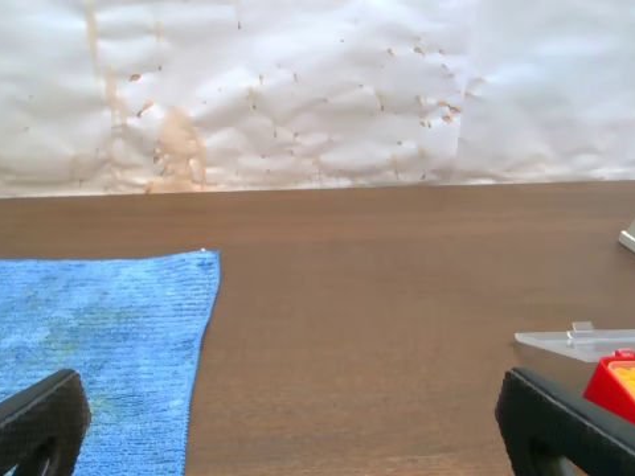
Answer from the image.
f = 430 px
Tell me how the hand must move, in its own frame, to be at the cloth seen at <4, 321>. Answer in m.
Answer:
0.257 left, 0.157 down, 0.214 forward
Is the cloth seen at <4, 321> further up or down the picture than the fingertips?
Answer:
Up.
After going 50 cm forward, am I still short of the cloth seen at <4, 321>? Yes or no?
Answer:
No.
